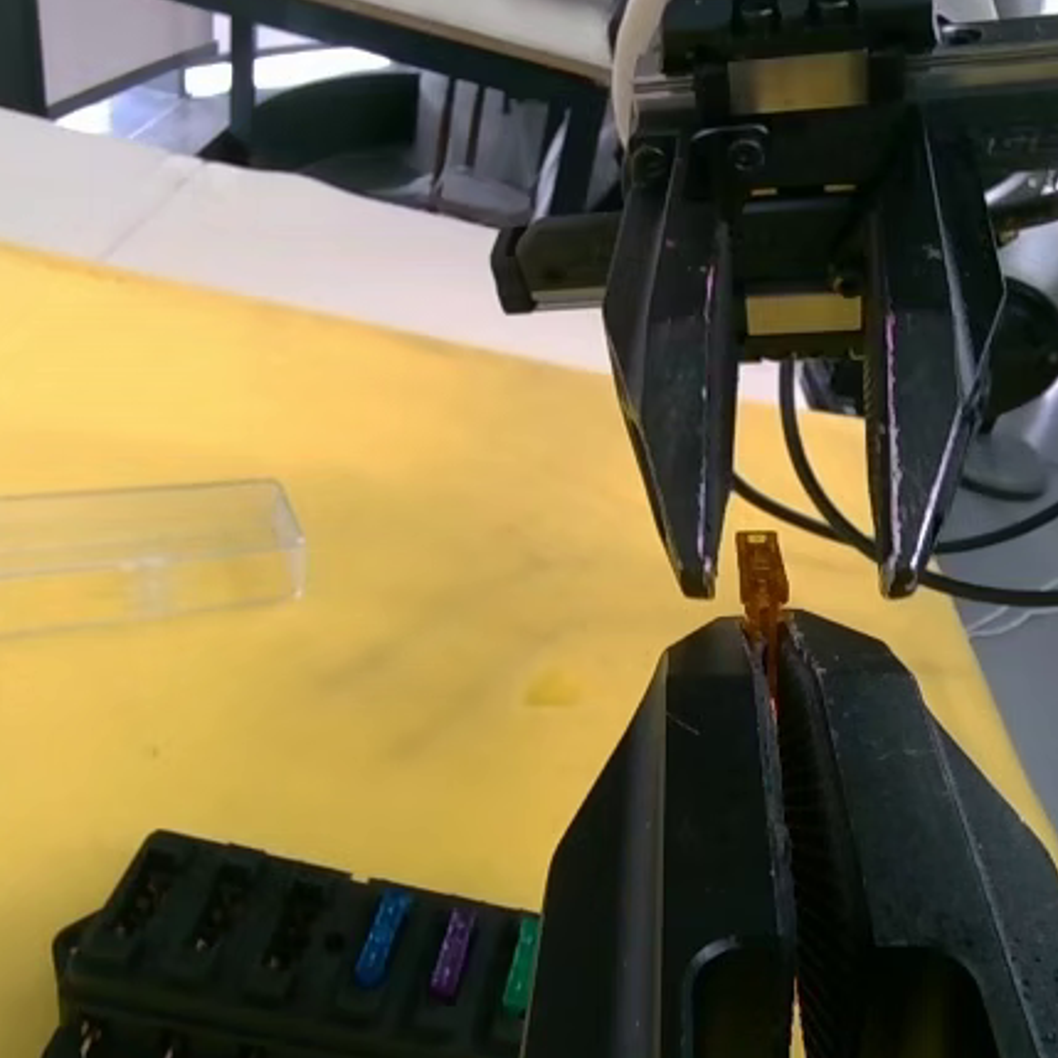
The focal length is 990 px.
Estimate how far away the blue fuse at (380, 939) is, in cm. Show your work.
Actual size ≈ 2.2 cm
Endpoints: (363, 987), (399, 890)
Size in pixels = √((399 - 363)² + (987 - 890)²) = 103 px
Depth = focal length × actual size / size in pixels = 990 × 2.2 / 103 = 21.1 cm
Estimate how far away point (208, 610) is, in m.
0.311
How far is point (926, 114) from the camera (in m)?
0.143
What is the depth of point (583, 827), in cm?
7.0
